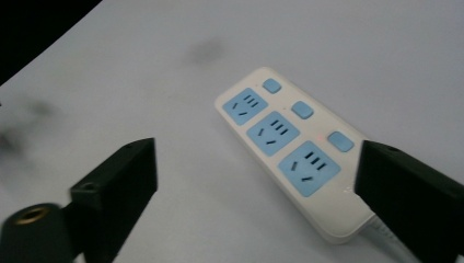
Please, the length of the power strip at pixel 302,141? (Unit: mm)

162 mm.

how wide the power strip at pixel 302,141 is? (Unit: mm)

71 mm.

